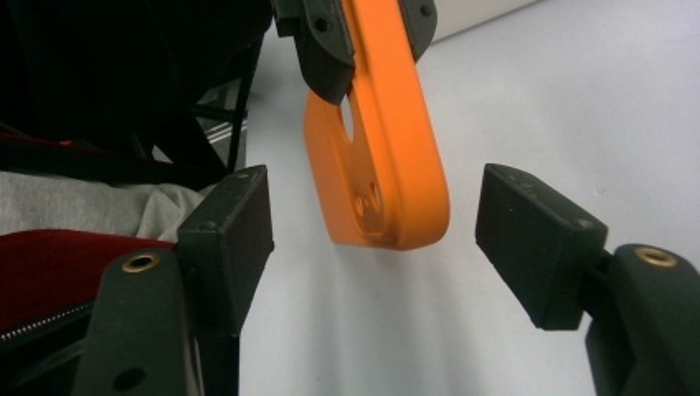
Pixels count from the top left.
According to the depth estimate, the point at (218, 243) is 0.07 m from the camera.
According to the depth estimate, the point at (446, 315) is 0.21 m from the camera.
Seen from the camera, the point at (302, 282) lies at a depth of 0.25 m.
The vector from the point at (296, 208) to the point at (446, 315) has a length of 0.14 m.
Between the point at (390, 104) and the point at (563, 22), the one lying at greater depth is the point at (563, 22).
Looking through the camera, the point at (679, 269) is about 0.06 m away.
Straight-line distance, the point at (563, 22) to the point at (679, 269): 0.28 m.
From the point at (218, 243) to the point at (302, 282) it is 0.19 m.
